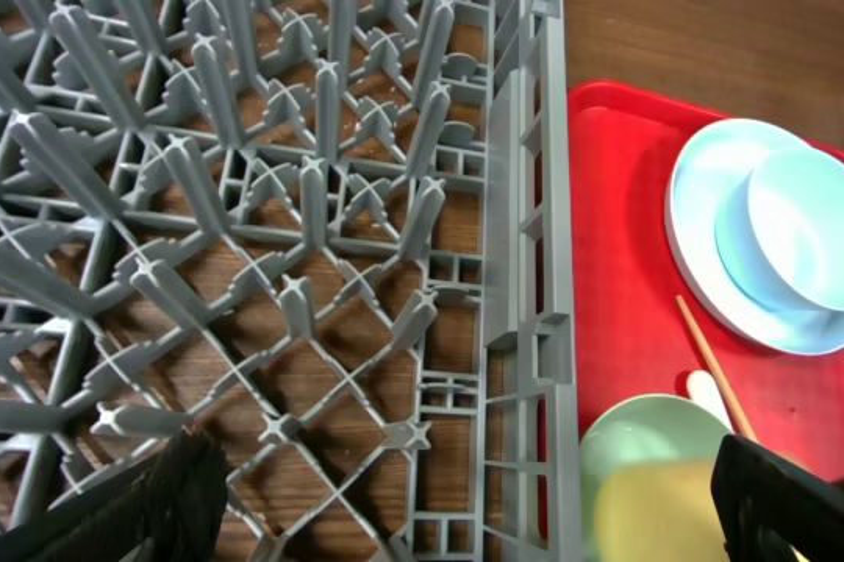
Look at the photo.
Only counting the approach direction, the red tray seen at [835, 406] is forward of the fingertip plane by 21.2 cm.
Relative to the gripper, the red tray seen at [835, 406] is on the right.
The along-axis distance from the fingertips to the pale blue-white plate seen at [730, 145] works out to 32.6 cm.
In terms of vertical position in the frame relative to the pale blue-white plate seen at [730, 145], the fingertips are further down.
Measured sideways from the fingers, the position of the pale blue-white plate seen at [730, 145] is 20.2 cm to the right.
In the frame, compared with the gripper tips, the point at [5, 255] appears higher.
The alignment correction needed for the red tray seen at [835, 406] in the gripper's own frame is 26.1 cm to the right and 16.4 cm down.
